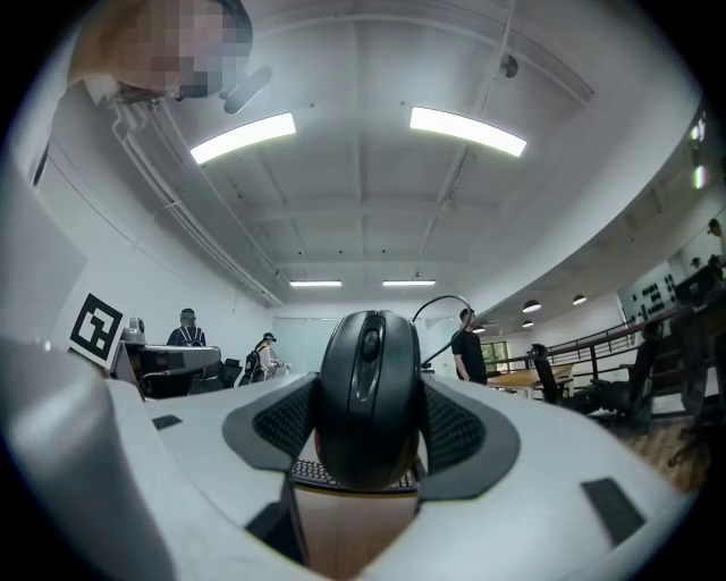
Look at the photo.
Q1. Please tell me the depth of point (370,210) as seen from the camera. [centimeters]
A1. 286.2 centimeters

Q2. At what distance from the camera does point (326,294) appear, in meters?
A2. 4.977 meters

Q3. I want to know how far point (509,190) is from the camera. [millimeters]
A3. 2311 millimeters

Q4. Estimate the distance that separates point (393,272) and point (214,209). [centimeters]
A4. 445.5 centimeters

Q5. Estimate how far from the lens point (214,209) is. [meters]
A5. 2.449 meters

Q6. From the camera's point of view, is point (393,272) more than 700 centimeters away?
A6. no

